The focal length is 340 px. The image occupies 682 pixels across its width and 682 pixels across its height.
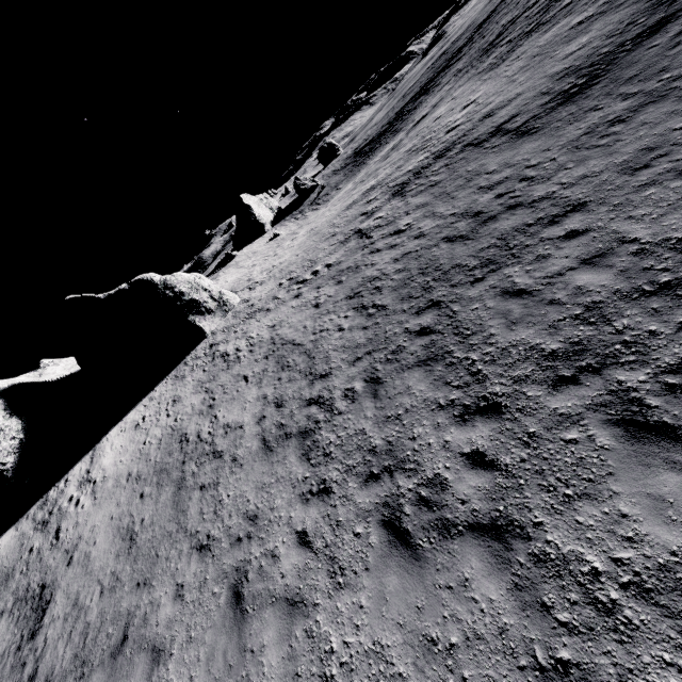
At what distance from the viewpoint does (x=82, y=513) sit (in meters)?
15.4

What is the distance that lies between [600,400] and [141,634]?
1146cm

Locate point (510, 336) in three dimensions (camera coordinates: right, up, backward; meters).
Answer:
(3.62, 0.10, -7.27)

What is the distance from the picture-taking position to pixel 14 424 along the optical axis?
62.7 ft

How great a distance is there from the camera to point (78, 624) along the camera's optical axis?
10305 millimetres

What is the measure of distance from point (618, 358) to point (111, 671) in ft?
42.4

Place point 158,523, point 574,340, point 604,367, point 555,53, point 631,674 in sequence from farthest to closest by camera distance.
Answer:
point 555,53
point 158,523
point 574,340
point 604,367
point 631,674

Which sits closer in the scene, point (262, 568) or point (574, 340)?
point (574, 340)

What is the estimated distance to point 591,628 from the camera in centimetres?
381

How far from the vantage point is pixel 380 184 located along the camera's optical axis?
24.0 m

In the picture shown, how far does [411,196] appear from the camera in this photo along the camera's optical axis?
17250 mm

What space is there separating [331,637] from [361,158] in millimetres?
59318

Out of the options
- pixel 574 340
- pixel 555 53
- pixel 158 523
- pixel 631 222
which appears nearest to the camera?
pixel 574 340

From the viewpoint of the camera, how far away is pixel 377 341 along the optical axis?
34.7ft

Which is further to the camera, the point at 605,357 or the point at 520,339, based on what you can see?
the point at 520,339

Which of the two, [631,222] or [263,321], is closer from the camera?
[631,222]

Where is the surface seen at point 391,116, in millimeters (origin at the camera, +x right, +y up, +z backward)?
(8410, 37269, -56656)

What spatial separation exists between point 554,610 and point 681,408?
122 inches

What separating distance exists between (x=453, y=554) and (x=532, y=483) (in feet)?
5.33

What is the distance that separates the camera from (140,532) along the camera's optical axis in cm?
1176

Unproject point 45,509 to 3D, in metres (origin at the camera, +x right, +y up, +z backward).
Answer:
(-15.12, -8.64, -17.44)

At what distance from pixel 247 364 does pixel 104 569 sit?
8.80 m

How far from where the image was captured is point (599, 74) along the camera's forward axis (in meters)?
11.9
